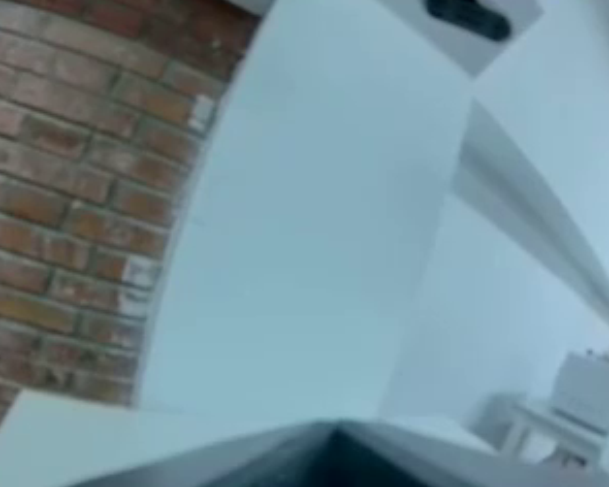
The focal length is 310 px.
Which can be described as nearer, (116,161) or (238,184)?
(238,184)

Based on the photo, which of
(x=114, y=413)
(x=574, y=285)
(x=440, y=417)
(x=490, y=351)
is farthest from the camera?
(x=574, y=285)

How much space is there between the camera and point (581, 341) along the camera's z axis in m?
1.57

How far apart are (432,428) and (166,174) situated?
27.59 inches

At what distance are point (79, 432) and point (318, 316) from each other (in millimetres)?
333

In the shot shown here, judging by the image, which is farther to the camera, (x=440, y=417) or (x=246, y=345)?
(x=440, y=417)

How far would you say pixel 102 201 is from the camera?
46.7cm

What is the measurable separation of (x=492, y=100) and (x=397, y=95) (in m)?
0.33

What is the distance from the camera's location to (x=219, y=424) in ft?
1.24

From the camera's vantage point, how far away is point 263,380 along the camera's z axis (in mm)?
416

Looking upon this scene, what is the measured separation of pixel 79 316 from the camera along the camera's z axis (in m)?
0.46

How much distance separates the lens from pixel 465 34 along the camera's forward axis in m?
0.47

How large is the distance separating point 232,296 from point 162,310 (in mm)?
88

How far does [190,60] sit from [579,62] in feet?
4.54

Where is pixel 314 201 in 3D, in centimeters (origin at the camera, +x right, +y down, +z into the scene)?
(1.4, -5.8, 42.4)

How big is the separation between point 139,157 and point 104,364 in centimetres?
36.4

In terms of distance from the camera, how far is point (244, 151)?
0.38 metres

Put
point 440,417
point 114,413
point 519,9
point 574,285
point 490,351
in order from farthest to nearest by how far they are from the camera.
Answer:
point 574,285 > point 490,351 > point 440,417 > point 519,9 > point 114,413

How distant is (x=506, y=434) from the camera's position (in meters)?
1.20

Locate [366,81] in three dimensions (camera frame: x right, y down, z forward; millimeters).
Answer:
(90, -245, 438)

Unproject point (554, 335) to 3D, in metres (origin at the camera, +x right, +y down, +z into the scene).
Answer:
(1.297, 0.464, 1.289)

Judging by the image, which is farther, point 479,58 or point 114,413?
point 479,58

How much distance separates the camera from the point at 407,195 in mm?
489
